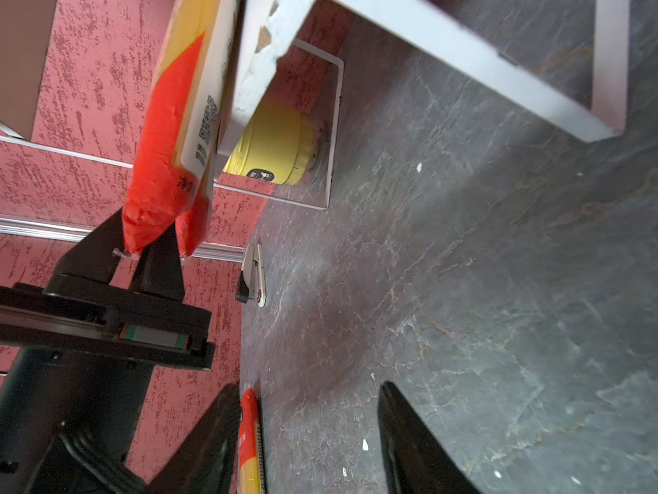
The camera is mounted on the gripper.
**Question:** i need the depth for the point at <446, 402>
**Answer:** about 7.9 inches

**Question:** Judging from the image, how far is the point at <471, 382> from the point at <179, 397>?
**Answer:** about 28.1 inches

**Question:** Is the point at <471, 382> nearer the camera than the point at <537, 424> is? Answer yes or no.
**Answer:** no

